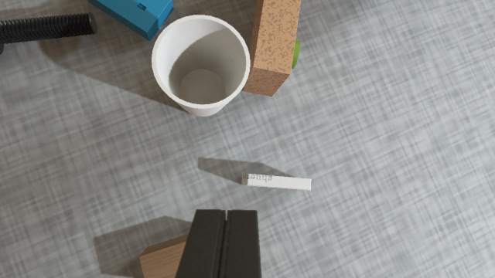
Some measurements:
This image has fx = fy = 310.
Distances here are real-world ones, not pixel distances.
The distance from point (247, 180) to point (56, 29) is 0.217m.
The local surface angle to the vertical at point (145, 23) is 90 deg.
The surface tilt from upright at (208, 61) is 8 deg.
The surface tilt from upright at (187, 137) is 90 deg.
